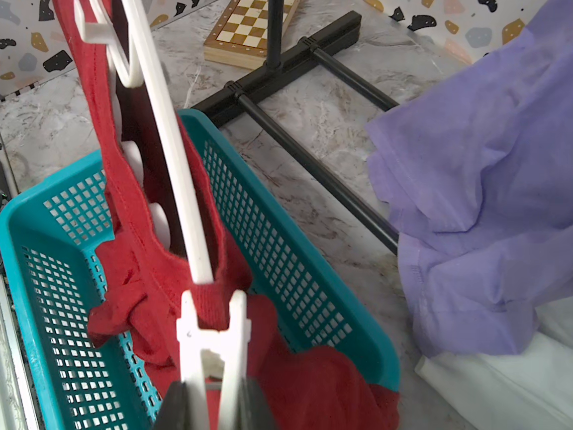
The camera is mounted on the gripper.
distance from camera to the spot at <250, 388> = 0.085 m.
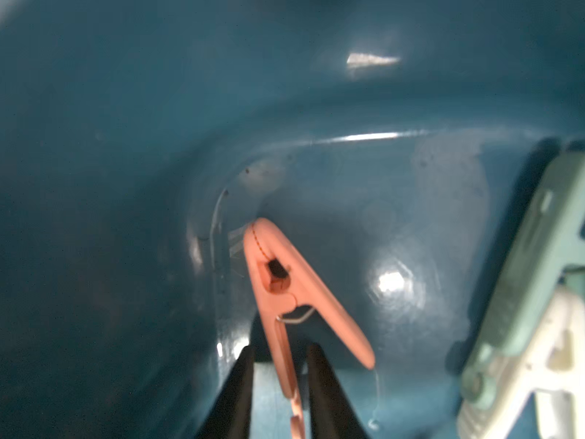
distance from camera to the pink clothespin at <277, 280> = 0.088 m.
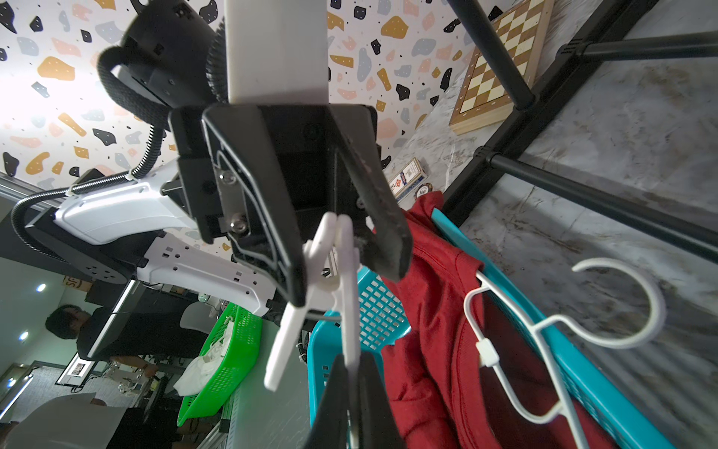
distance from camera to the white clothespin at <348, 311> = 0.085 m.
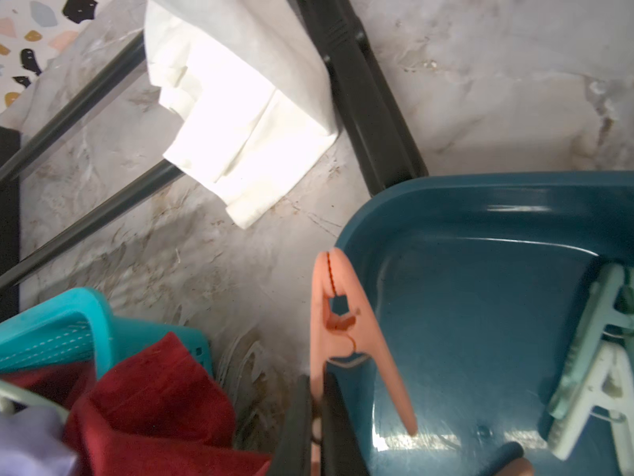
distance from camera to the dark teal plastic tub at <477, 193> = 0.120 m.
